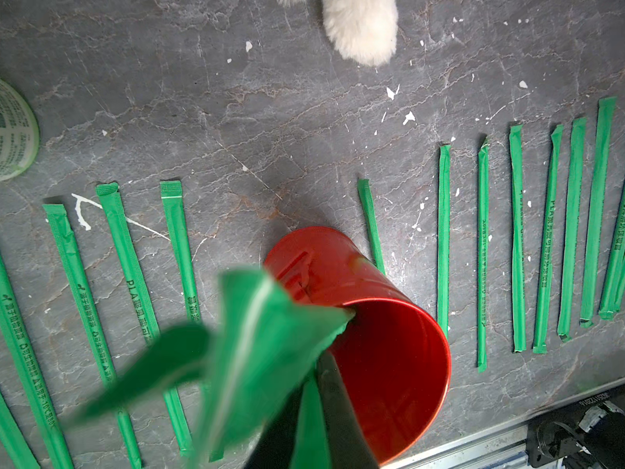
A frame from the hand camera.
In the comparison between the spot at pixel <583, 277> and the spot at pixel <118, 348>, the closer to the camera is the spot at pixel <118, 348>.
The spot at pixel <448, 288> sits twenty-six centimetres from the camera.
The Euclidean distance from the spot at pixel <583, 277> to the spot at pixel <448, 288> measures eighteen centimetres.
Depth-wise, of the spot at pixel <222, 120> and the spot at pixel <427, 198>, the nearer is the spot at pixel <222, 120>.
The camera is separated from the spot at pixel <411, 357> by sixteen centimetres.
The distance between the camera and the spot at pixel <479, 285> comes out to twenty-seven centimetres.
